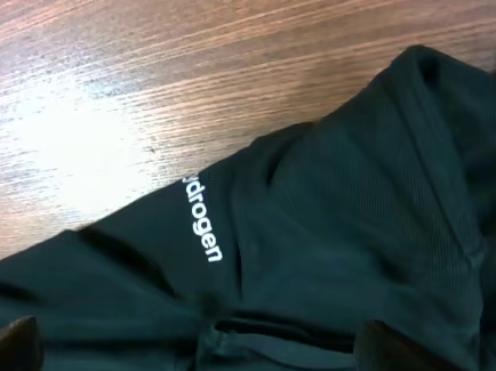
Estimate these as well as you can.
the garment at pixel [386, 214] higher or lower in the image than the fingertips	Higher.
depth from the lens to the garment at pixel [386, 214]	6.7 inches.
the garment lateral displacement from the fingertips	3.3 inches right.
